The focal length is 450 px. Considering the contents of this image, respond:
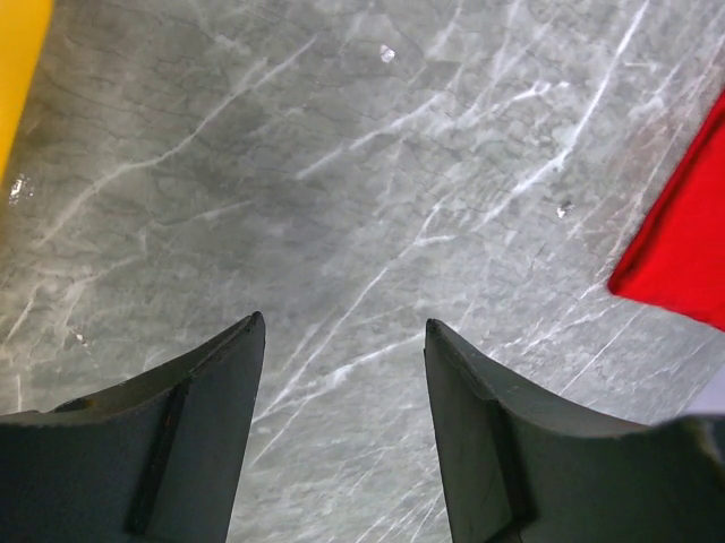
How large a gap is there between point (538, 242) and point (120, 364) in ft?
0.87

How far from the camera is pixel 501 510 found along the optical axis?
0.07 meters

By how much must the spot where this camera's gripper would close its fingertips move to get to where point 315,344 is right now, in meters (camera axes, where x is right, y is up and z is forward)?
(-0.020, -0.022, 0.104)

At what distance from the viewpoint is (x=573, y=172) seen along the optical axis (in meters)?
0.29

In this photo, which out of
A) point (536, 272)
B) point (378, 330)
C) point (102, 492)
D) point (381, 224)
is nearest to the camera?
point (102, 492)

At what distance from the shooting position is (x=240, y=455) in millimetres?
124

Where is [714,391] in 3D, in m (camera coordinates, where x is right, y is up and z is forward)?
(0.566, -0.189, 0.702)

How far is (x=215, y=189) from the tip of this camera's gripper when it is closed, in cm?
8.5

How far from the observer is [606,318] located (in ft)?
1.36

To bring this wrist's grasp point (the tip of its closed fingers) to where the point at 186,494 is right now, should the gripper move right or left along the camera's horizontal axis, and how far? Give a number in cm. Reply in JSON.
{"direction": "left", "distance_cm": 2.8}

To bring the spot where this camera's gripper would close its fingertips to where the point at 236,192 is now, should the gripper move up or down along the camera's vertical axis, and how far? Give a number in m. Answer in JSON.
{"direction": "up", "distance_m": 0.053}

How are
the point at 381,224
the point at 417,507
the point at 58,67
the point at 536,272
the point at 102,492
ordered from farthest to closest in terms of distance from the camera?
the point at 417,507, the point at 536,272, the point at 381,224, the point at 58,67, the point at 102,492

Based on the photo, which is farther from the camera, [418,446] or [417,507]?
[417,507]

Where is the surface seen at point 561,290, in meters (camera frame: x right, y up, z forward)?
(0.160, -0.013, 0.352)

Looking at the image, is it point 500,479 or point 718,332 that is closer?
point 500,479

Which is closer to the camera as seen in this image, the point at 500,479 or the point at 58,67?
the point at 500,479

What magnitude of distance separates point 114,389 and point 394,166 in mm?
169

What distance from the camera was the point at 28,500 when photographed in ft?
0.17

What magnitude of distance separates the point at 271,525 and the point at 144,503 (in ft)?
0.94

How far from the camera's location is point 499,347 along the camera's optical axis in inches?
13.72

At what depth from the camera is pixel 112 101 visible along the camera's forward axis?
0.15 m

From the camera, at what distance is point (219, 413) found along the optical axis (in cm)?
10.5

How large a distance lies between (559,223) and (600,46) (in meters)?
0.11

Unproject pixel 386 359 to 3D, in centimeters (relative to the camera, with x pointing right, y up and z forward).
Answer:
(1.7, -5.5, 28.9)

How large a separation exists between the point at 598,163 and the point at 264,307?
241 mm

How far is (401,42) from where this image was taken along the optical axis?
0.634ft

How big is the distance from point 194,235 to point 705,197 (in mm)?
412
